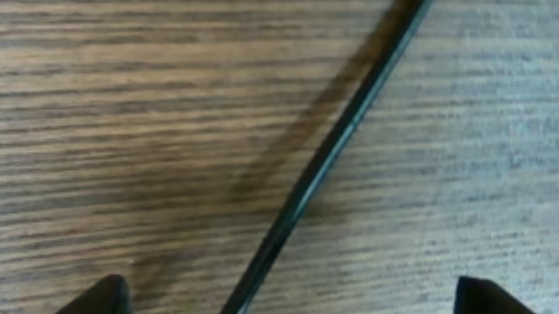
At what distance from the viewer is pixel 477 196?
11.8cm

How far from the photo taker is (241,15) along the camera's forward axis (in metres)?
0.10

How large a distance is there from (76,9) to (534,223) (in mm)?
99

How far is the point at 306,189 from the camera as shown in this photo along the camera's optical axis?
107 mm

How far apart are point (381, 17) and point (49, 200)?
64mm

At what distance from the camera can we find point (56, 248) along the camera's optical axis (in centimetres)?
10.1

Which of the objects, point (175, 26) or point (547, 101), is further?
point (547, 101)

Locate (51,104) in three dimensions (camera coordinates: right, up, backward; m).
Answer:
(-0.036, 0.008, -0.093)

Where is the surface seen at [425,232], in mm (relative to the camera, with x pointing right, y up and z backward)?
(29, -15, -117)

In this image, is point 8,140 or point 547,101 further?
point 547,101

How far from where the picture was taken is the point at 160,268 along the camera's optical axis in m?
0.11

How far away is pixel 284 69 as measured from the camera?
0.10m

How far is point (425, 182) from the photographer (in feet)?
0.37

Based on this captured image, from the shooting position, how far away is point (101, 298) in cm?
8.6

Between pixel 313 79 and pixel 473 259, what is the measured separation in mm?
53

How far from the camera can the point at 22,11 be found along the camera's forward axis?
8.8 cm

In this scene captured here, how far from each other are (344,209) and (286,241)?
0.49 inches

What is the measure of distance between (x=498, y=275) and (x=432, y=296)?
0.051 feet

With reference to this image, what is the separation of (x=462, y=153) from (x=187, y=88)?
0.181 feet

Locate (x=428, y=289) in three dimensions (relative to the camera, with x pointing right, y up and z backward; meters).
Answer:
(0.031, -0.027, -0.122)
